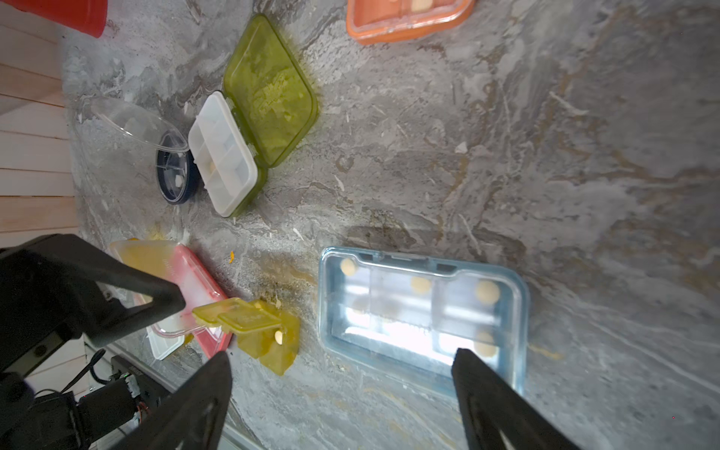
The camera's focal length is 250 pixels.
1. Discarding the one that sits lower in the picture, which of the lime-green pillbox seen at 272,89 or the small amber pillbox seen at 272,342 is kept?
(A) the small amber pillbox
(B) the lime-green pillbox
(B)
2. Would the dark round pillbox seen at 174,176 lead if the dark round pillbox seen at 174,176 and the blue-grey pillbox seen at 423,311 got reeled in toward the camera together?
(A) no
(B) yes
(A)
3. Which direction, left or right, in the camera's frame, would you tell someone to slide the lime-green pillbox seen at 272,89 so it sits level with the gripper side to side?
(A) right
(B) left
(A)
4. If a function returns true when its first argument is farther from the camera, does `check(the blue-grey pillbox seen at 423,311, the dark round pillbox seen at 174,176)` return true?
(A) no
(B) yes
(A)
5. Cropping steadily from the left border, which object starts losing pixels first: the blue-grey pillbox seen at 423,311 or the small amber pillbox seen at 272,342?
(A) the small amber pillbox
(B) the blue-grey pillbox
(A)
6. Which way should the wrist shift in the image, left or right, to go from hovering above the blue-grey pillbox seen at 423,311 to hovering above the lime-green pillbox seen at 272,89?
(A) left
(B) right
(A)
